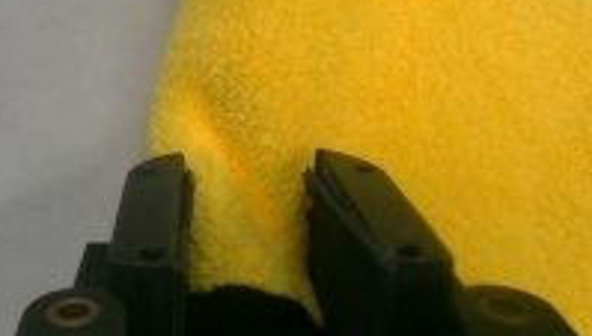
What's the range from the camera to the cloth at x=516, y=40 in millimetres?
140 millimetres.

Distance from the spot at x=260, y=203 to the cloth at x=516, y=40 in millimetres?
70 millimetres.

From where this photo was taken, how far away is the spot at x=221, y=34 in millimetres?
112 millimetres.

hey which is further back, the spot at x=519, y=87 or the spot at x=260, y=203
The spot at x=519, y=87.

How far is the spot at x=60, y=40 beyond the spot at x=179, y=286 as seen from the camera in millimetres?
52 millimetres.

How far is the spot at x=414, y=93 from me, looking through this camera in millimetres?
126 millimetres.

